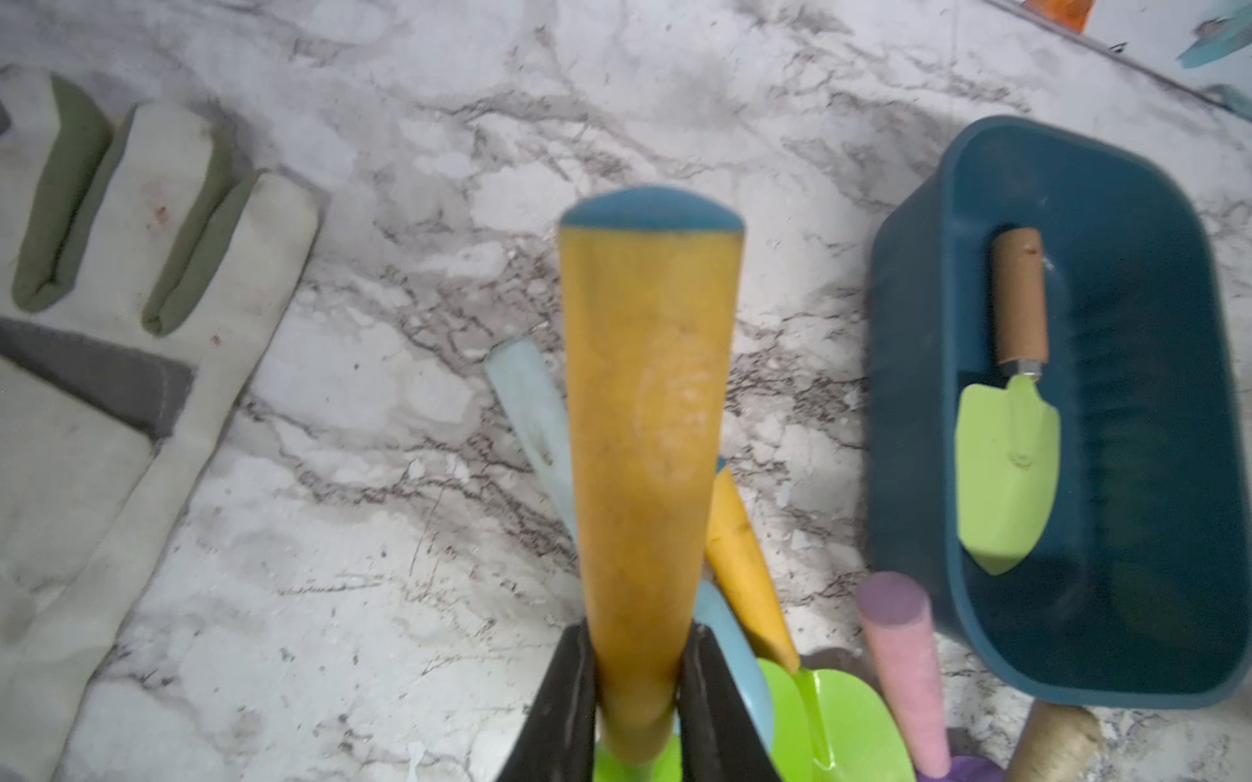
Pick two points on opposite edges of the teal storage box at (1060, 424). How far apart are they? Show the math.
Real size ≈ 24.8 cm
Endpoints: (1060, 130), (1060, 703)
Apparent size = 703 − 130 = 573 px
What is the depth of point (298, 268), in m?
0.20
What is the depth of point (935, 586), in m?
0.17
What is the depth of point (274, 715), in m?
0.18
